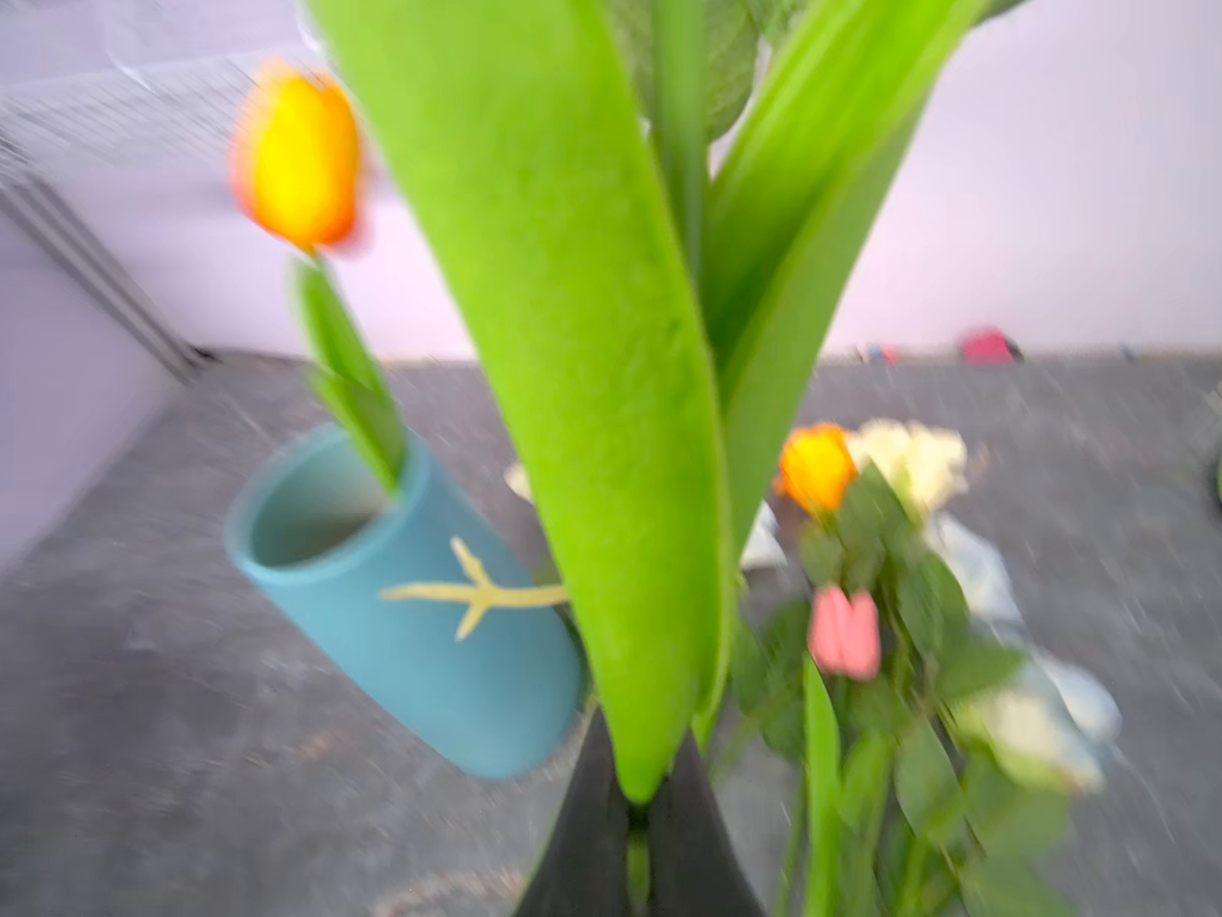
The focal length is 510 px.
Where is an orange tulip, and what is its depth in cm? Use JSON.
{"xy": [298, 149], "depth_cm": 14.7}
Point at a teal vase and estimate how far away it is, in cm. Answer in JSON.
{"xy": [441, 689], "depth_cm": 22.2}
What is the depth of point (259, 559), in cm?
17.9
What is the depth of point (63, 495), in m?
0.57
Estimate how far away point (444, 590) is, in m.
0.19
